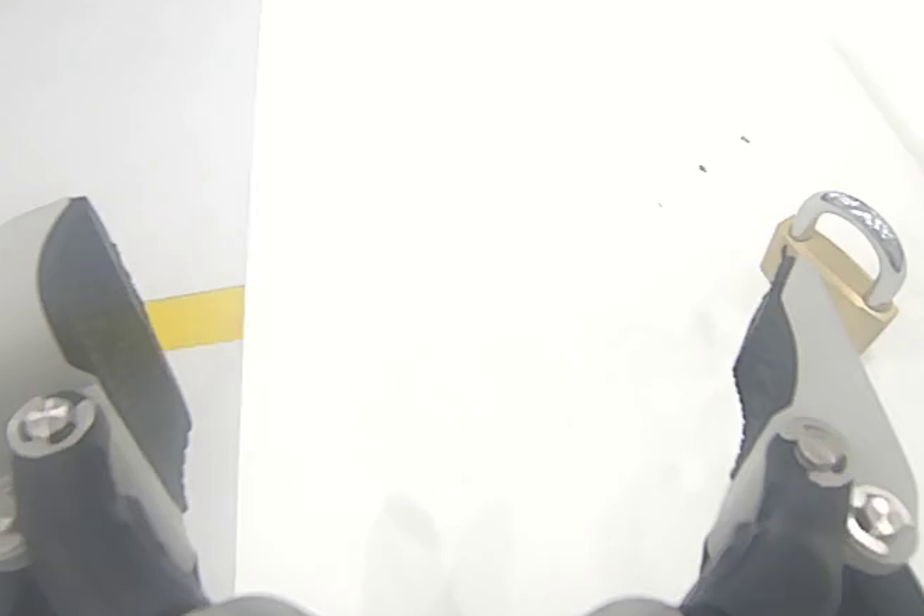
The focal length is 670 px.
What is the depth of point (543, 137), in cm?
30.6
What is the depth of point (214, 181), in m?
1.350
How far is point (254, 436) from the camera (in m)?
0.264
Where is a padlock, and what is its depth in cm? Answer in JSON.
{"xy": [865, 305], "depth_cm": 20.8}
